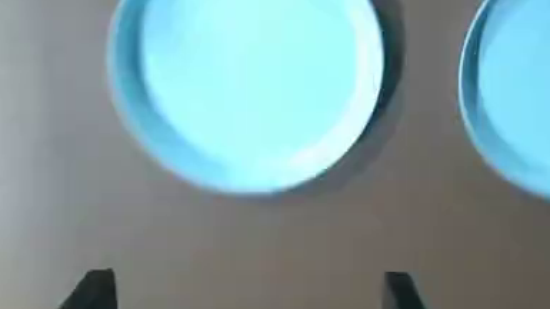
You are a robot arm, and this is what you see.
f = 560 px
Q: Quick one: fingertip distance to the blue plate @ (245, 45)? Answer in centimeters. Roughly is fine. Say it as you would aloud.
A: Twenty-five centimetres.
